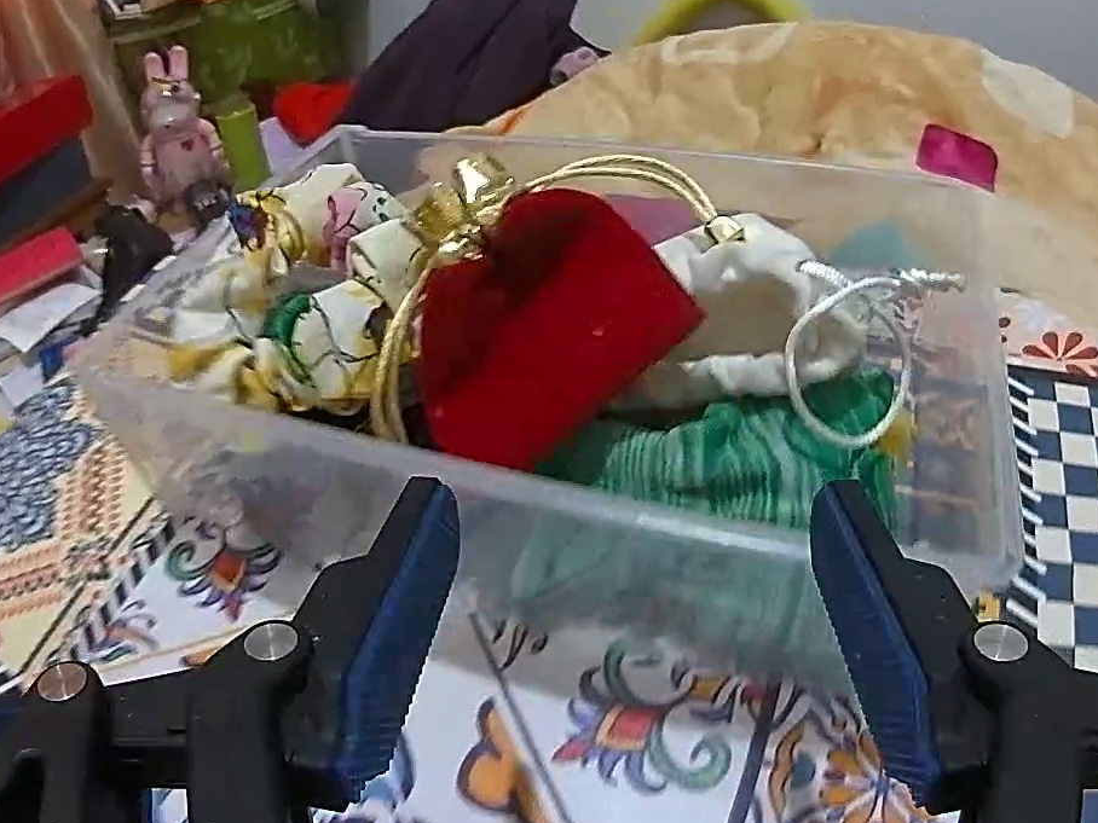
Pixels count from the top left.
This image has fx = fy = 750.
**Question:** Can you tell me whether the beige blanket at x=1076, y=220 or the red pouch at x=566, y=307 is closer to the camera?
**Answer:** The red pouch.

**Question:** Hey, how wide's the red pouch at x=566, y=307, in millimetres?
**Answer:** 75 millimetres.

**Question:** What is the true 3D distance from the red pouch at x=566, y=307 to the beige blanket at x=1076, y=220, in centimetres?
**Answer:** 61 centimetres.

